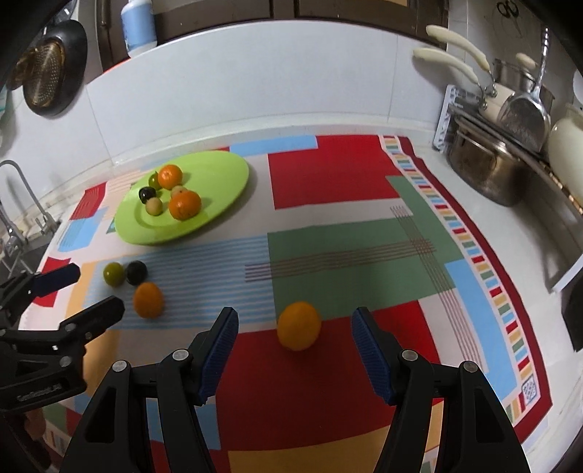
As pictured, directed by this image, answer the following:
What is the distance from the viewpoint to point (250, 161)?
0.348 metres

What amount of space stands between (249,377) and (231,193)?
21.1 centimetres

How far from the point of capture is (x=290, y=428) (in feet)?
0.405

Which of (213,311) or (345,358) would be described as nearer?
(345,358)

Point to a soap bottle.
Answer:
(138,26)

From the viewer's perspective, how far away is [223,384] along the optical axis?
0.476 ft

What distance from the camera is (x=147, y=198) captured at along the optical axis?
0.901 ft

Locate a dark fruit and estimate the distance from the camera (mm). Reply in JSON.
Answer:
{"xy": [136, 272], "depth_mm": 192}

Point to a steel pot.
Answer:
(484, 174)

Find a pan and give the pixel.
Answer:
[50, 84]

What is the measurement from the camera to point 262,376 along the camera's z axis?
150mm

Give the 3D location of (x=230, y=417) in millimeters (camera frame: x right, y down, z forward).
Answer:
(-48, 124, 128)

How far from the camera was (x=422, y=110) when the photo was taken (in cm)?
35.1

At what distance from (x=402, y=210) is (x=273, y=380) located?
0.247 meters

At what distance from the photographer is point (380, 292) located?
194mm

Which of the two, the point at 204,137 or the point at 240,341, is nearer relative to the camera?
the point at 240,341

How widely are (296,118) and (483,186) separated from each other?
369 mm

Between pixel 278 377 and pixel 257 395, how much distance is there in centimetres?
2.2

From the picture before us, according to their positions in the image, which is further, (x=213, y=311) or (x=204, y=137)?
(x=204, y=137)

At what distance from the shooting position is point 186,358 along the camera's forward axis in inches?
2.75

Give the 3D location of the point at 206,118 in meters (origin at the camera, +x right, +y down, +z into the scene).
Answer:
(-0.157, -0.236, 0.328)

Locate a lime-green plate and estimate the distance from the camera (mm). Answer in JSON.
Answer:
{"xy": [226, 203], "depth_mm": 253}

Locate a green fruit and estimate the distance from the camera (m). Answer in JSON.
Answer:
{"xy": [113, 273], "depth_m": 0.190}
